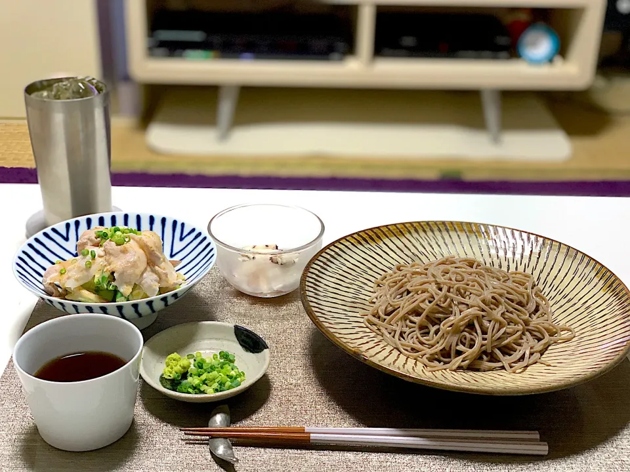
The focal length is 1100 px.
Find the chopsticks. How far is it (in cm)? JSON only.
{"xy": [383, 439], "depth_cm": 72.4}
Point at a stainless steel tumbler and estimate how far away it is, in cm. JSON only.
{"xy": [70, 149], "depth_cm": 93.1}
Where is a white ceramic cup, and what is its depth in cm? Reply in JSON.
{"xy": [81, 398], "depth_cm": 68.4}
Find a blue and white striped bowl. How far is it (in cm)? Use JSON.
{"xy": [66, 247], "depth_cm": 87.4}
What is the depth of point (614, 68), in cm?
223.2
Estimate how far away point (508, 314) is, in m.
0.796
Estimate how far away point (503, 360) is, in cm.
76.9
